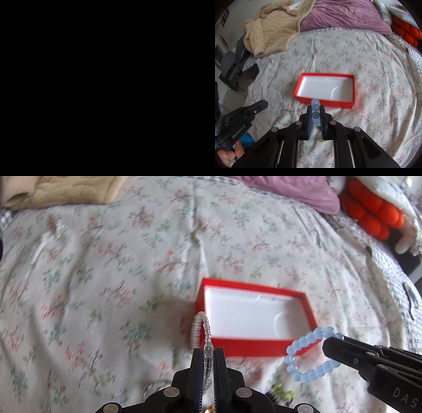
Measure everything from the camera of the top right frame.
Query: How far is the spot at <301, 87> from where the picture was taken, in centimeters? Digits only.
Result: 27.2
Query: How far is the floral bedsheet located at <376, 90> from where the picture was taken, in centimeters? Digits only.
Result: 22.6
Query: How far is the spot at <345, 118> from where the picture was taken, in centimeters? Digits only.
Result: 21.9
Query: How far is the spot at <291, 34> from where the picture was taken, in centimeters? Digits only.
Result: 54.0
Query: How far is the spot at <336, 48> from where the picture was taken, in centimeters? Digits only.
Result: 36.3
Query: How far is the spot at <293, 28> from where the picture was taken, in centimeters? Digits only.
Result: 49.4
